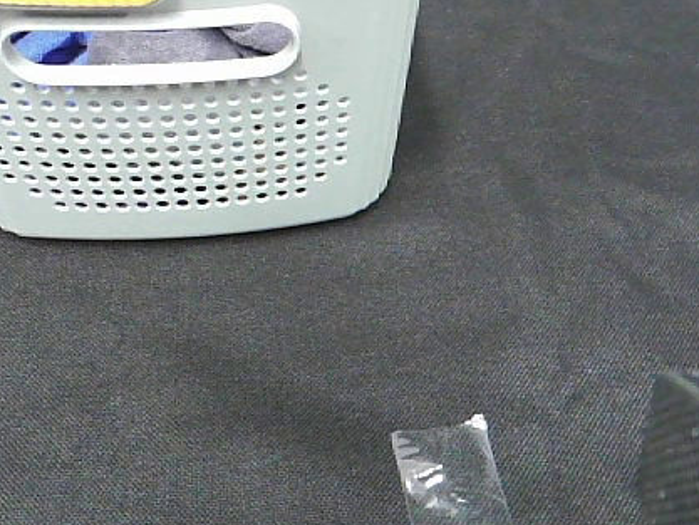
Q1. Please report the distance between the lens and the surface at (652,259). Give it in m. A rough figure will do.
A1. The surface at (652,259) sits about 0.46 m away.

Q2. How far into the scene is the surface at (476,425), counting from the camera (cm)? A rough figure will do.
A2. About 40 cm from the camera.

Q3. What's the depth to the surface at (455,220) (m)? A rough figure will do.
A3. 0.47 m from the camera.

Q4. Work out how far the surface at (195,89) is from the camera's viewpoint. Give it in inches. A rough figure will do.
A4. Looks like 14 in.

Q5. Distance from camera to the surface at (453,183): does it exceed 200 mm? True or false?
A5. True.

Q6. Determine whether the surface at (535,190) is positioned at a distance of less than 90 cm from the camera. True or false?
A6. True.

